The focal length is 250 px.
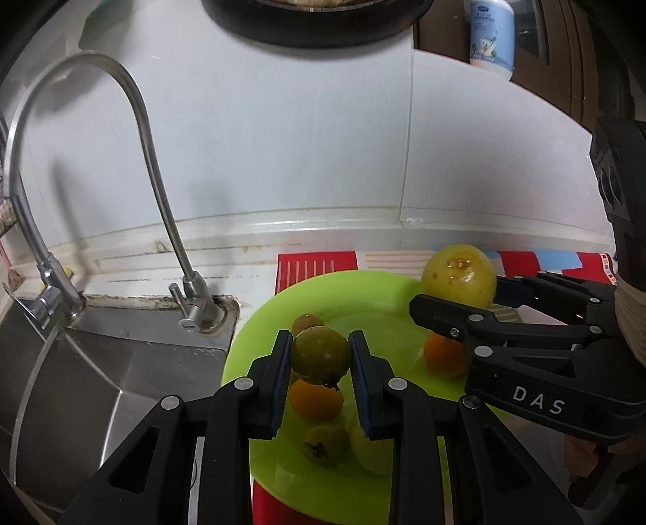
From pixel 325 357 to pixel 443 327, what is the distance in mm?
63

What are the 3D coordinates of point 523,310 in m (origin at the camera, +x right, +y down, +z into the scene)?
(0.241, 0.043, 0.220)

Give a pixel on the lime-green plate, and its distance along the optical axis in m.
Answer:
(387, 299), 0.228 m

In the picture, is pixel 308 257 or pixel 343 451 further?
pixel 308 257

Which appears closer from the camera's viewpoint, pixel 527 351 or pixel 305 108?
pixel 527 351

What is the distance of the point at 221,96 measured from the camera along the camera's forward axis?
0.608 ft

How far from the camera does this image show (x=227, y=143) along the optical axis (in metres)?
0.220

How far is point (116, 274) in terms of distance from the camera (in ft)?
0.955

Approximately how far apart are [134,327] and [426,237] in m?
0.378

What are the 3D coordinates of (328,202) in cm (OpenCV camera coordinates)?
(0.9, -8.0, 27.1)

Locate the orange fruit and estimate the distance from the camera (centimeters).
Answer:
(315, 397), 14.0 centimeters

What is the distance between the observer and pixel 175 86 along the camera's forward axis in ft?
0.549

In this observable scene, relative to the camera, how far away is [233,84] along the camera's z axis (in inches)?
7.01

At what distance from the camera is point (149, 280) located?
0.928 feet

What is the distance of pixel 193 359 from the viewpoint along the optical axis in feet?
0.705

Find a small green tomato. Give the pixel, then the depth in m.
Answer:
(320, 355), 0.099 m

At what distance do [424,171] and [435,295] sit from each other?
0.574ft

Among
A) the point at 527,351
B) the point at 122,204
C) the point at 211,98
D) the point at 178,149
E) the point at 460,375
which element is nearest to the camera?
the point at 527,351

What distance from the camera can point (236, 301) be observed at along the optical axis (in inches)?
10.10

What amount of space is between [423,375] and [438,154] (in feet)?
0.741
